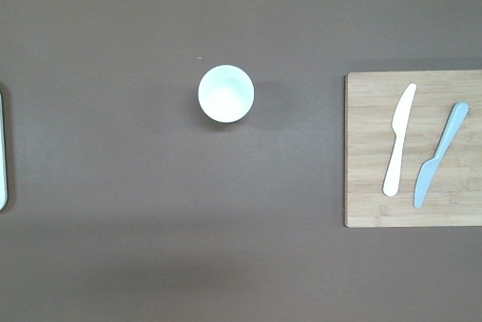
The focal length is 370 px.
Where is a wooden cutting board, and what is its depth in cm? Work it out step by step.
Pixel: (469, 194)
Edges: (444, 72), (446, 225)
Span in the image = sqrt((446 - 444)^2 + (225 - 72)^2) = 153 px
Physical span ≈ 23.6 cm
Depth = focal length * physical span / span in the image = 370 * 23.6 / 153 = 57.1 cm
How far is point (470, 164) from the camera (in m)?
0.57
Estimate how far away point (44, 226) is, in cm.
60.5
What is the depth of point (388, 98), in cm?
56.0
